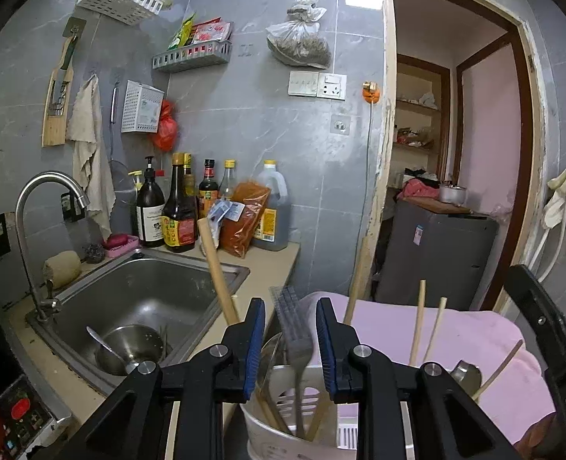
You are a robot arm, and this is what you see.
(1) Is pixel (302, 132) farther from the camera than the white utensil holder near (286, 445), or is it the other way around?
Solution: pixel (302, 132)
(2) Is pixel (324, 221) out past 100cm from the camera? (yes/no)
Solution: no
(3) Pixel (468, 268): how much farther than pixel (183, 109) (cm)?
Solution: about 30cm
